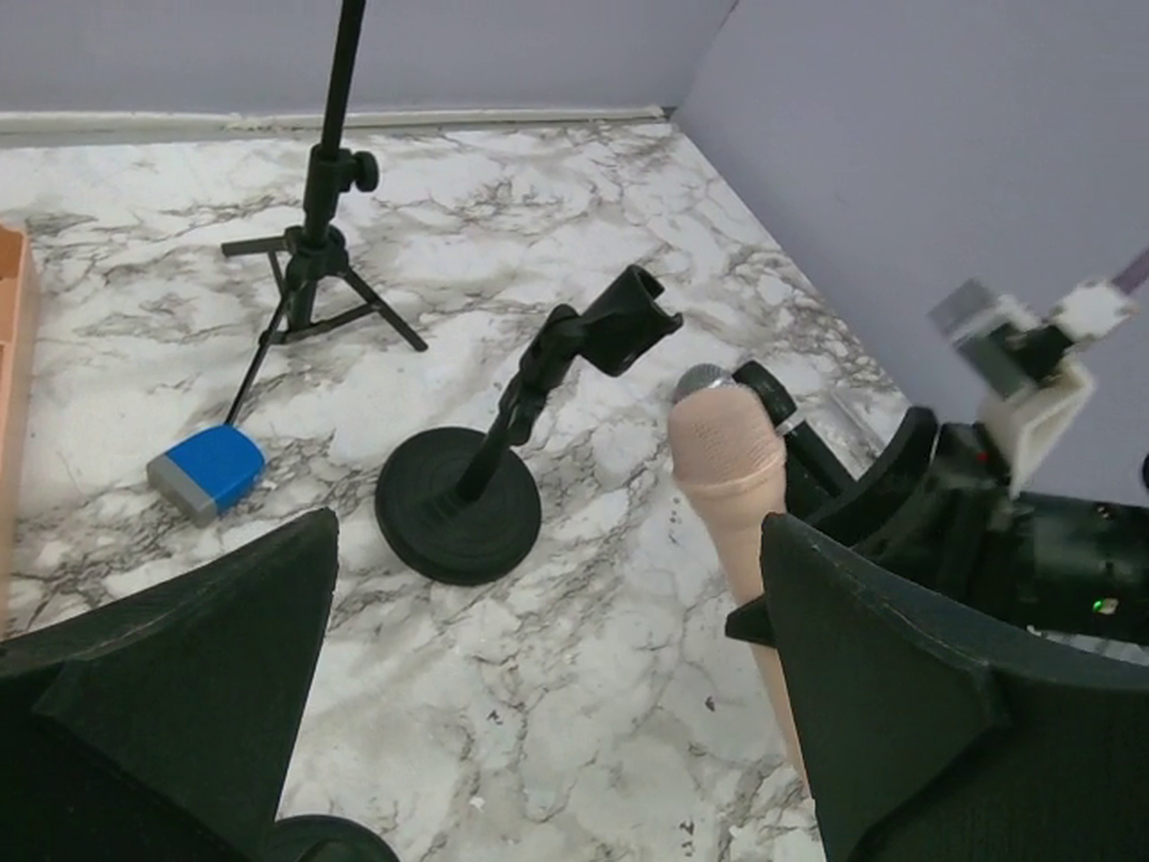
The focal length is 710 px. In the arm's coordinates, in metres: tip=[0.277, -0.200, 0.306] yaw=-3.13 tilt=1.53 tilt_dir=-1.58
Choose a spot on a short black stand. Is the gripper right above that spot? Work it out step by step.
Short black stand: at (456, 494)
Going straight down, the gripper lands at: (340, 789)
Gap right in the image ≈ 0.036 m
Gap up in the image ≈ 0.174 m
Image right, in the arm's axes = (cos(yaw), sin(yaw)) = (cos(-3.13), sin(-3.13)) = (-1.000, -0.012)
Image up, in the arm's axes = (-sin(yaw), cos(yaw)) = (0.012, -1.000)
Move = gap right × image right + gap up × image up = 0.036 × (-1.000, -0.012) + 0.174 × (0.012, -1.000) = (-0.034, -0.174) m
Goal = tip + move = (0.277, -0.200) + (-0.034, -0.174) = (0.243, -0.374) m
Length of the move = √((-0.034)² + (-0.174)²) = 0.177 m
Lined up (within 0.02 m)? 0.177 ≥ 0.02, so no
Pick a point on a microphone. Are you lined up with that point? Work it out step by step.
Microphone: at (727, 449)
Going straight down, the gripper lands at: (340, 789)
Gap right in the image ≈ 0.107 m
Gap up in the image ≈ 0.102 m
Image right, in the arm's axes = (cos(yaw), sin(yaw)) = (cos(-3.13), sin(-3.13)) = (-1.000, -0.012)
Image up, in the arm's axes = (-sin(yaw), cos(yaw)) = (0.012, -1.000)
Move = gap right × image right + gap up × image up = 0.107 × (-1.000, -0.012) + 0.102 × (0.012, -1.000) = (-0.106, -0.103) m
Goal = tip + move = (0.277, -0.200) + (-0.106, -0.103) = (0.171, -0.303) m
Length of the move = √((-0.106)² + (-0.103)²) = 0.148 m
Lined up (within 0.02 m)? 0.148 ≥ 0.02, so no
